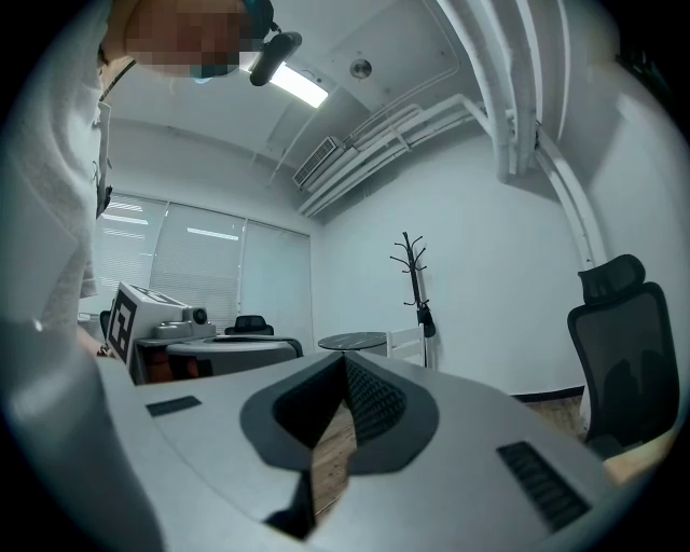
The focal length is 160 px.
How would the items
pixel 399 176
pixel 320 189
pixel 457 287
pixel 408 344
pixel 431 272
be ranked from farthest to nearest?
pixel 320 189
pixel 399 176
pixel 431 272
pixel 457 287
pixel 408 344

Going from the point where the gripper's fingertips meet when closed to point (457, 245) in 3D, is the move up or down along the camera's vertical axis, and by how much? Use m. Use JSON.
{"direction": "up", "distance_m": 0.285}

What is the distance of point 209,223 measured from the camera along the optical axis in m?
1.66

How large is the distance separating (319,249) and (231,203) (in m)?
1.60

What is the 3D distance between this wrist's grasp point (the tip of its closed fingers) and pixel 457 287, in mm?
1621

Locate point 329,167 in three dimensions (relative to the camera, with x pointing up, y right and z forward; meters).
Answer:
(1.402, -0.213, 2.011)

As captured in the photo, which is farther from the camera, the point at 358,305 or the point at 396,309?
the point at 358,305

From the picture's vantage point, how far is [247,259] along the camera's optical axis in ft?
6.47

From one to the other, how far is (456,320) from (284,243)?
8.062ft

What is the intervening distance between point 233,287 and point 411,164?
108.10 inches

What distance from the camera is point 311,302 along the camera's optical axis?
8.477 ft

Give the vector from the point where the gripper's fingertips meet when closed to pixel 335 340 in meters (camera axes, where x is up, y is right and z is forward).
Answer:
(-0.710, -0.090, 1.555)

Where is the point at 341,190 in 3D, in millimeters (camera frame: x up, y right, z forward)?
(1164, -53, 2240)

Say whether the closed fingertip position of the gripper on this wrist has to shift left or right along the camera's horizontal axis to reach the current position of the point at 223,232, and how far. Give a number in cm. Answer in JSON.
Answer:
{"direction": "left", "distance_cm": 155.9}

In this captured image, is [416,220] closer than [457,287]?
No

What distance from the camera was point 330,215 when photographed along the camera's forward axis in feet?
9.37

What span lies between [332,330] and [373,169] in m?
2.35

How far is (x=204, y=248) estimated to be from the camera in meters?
1.58

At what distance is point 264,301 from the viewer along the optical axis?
6.697ft

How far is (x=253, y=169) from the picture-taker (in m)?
2.19

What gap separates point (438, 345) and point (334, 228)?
2245 mm

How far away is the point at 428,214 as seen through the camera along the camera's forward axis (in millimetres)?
1603

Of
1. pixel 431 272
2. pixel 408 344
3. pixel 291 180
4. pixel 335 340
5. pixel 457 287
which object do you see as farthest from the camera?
pixel 291 180

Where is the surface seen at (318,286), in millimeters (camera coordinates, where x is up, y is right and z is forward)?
(-283, -443, 2696)

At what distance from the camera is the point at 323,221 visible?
297.2cm

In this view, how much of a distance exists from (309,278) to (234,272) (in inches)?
46.47
